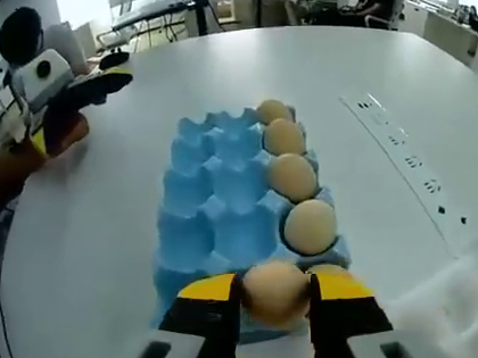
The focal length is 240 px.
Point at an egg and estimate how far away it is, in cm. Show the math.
Location: (311, 226)
Edge pixels: (283, 227), (336, 227)
Span in the image = 336 - 283 = 53 px
True span ~ 3.8 cm
Distance from the camera = focal length * true span / span in the image = 240 * 3.8 / 53 = 17.2 cm
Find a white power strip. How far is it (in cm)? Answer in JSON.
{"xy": [450, 218], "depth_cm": 21.0}
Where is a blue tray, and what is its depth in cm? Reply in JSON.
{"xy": [220, 213], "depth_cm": 18.0}
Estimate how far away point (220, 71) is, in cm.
43.6
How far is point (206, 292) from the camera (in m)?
0.088
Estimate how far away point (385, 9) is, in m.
1.639
